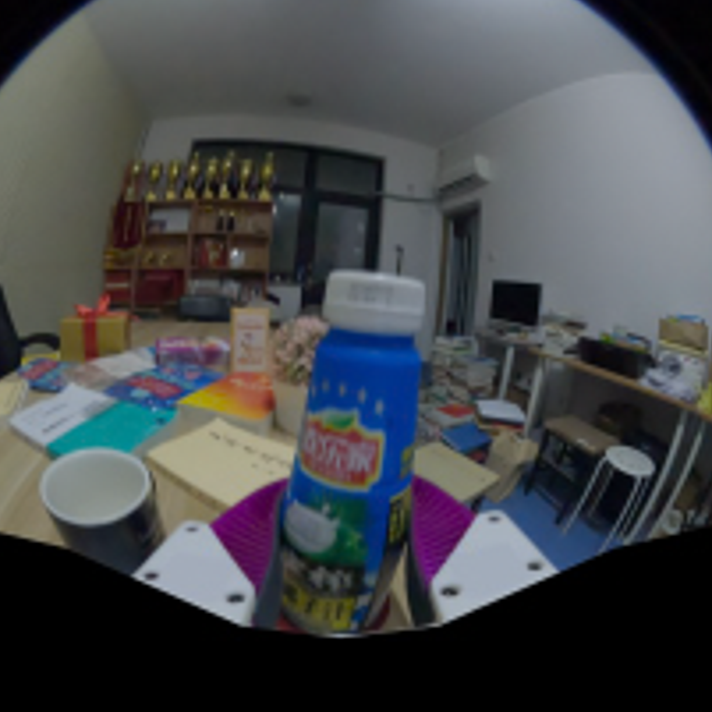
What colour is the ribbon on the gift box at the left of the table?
The ribbon is red.

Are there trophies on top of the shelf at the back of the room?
Yes, there are several.

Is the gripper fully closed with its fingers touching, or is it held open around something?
Held open around a bottle.

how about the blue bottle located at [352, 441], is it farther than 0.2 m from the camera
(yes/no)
No

